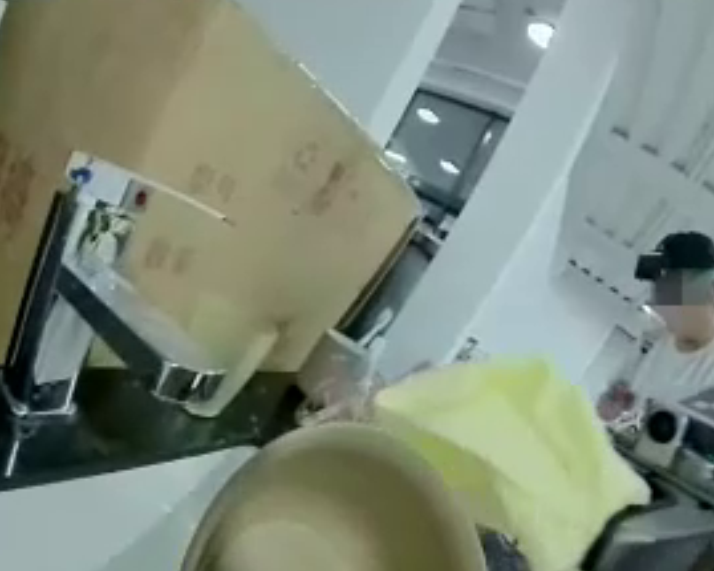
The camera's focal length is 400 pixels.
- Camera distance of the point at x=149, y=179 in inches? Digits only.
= 10.9
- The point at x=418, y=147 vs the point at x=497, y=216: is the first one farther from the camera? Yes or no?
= Yes
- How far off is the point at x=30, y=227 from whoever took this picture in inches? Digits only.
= 11.6
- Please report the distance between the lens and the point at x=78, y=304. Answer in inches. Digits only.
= 6.6
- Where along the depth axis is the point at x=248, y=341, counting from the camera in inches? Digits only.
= 13.2
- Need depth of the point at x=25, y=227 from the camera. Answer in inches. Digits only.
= 11.7
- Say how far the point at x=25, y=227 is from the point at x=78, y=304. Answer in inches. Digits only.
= 8.8
